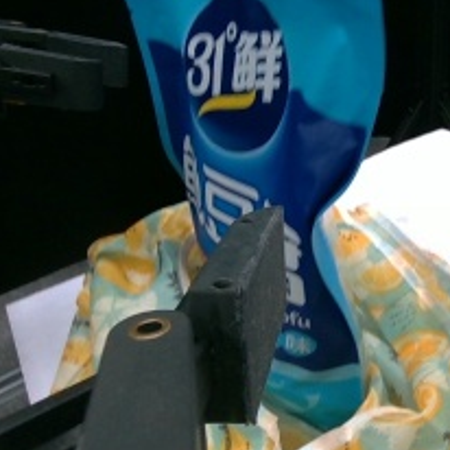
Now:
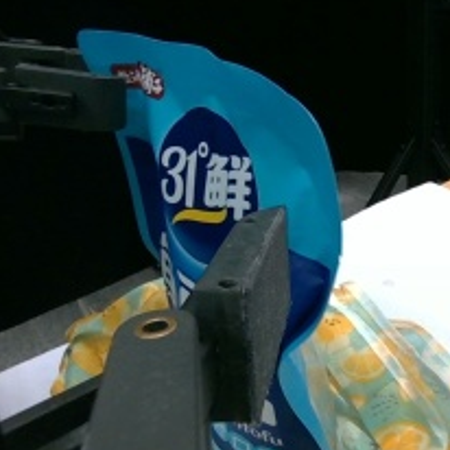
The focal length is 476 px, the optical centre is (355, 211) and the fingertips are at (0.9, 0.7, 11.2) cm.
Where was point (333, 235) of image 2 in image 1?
[371, 91]
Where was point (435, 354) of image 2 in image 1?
out of view
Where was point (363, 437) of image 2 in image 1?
[383, 346]
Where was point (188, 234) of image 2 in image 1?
[216, 125]
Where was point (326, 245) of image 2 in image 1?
[361, 104]
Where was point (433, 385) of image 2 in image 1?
out of view
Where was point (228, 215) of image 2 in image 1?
[256, 98]
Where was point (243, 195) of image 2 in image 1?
[273, 73]
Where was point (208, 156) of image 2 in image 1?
[237, 37]
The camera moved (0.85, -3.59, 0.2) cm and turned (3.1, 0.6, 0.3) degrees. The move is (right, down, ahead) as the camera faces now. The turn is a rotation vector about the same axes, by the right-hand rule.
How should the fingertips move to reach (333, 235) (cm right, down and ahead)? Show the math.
Match in image 1: (371, 91)
Lens distortion: small
Corrected for the turn = (371, 91) rotated by (-3.1, -0.6, -0.3) degrees = (365, 118)
Disparity in y = 118 − 235 = -117 px
Pixels from centre = 118 − 211 = -93 px
Depth = (focal length × move down − pixels from centre × move ahead) ÷ disparity = (476 × (-3.59) − (-93) × 0.2) ÷ (-117) = (-1708.84 − (-18.6)) ÷ (-117) = -1690.24 ÷ (-117) = 14.4 cm
Right of the camera = (x − centre x) × depth ÷ focal length = (333 − 355) × 14.4 ÷ 476 = -0.7 cm
Down from the camera = (y − centre y) × depth ÷ focal length = (235 − 211) × 14.4 ÷ 476 = 0.7 cm
From the fingertips = (right, down, depth) − fingertips = (-0.7, 0.7, 14.4) − (0.9, 0.7, 11.2) = (-1.6, 0.0, 3.2) cm
If I closed now, would that point be between the fingertips? no
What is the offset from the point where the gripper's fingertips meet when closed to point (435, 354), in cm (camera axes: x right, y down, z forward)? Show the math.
Match in image 1: out of view, so can't triangulate
Depth ≈ 33.2 cm
Right of the camera = (x − centre x) × depth ÷ focal length = (435 − 355) × 33.2 ÷ 476 = 5.6 cm
Down from the camera = (y − centre y) × depth ÷ focal length = (354 − 211) × 33.2 ÷ 476 = 10.0 cm
From the fingertips = (right, down, depth) − fingertips = (5.6, 10.0, 33.2) − (0.9, 0.7, 11.2) = (4.7, 9.3, 22.0) cm
If I closed now, would that point be between the fingertips? no
